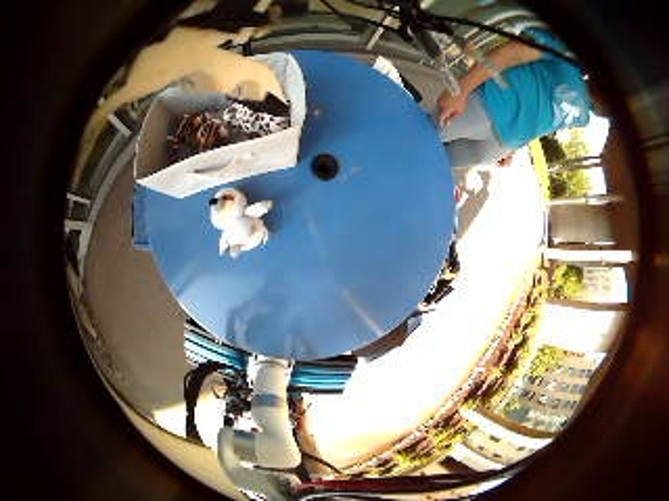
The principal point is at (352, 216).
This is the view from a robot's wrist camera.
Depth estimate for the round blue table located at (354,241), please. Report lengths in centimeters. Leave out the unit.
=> 41.5
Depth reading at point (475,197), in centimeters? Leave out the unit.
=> 204.2
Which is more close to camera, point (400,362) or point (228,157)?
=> point (228,157)
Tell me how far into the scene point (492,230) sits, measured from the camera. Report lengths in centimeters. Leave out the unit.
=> 241.1
